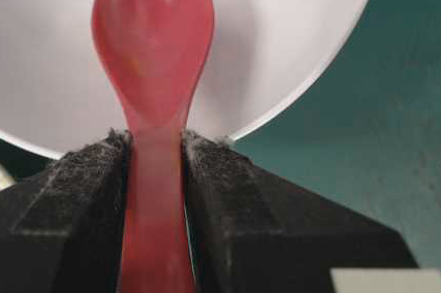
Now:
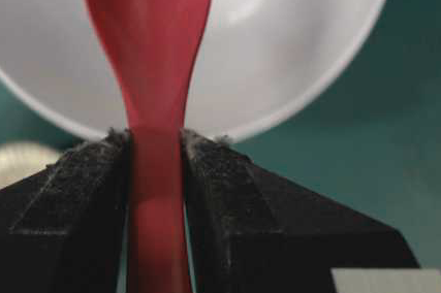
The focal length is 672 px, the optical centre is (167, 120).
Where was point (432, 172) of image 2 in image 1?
[388, 181]
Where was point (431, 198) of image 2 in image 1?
[385, 207]
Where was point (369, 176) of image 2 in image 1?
[322, 183]
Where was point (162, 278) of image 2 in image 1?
moved
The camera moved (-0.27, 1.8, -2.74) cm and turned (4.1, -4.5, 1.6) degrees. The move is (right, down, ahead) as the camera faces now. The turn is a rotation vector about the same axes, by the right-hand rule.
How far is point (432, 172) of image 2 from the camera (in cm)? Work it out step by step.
In image 1: (388, 181)
Lens distortion: small
With the camera's turn undone = (388, 181) rotated by (-4.1, 4.5, -1.6) degrees = (453, 225)
Shift in y = 225 - 172 = 53 px
Pixels from centre = 225 - 120 = 105 px
Depth = (focal length * move down - pixels from centre * move ahead) / shift = (672 * 1.8 - 105 * (-2.74)) / 53 = (1209.6 - (-287.7)) / 53 = 1497.3 / 53 = 28.3 cm
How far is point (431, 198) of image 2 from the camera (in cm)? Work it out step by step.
In image 1: (385, 207)
Lens distortion: small
With the camera's turn undone = (385, 207) rotated by (-4.1, 4.5, -1.6) degrees = (451, 253)
Shift in y = 253 - 198 = 55 px
Pixels from centre = 253 - 120 = 133 px
Depth = (focal length * move down - pixels from centre * move ahead) / shift = (672 * 1.8 - 133 * (-2.74)) / 55 = (1209.6 - (-364.42)) / 55 = 1574.02 / 55 = 28.6 cm
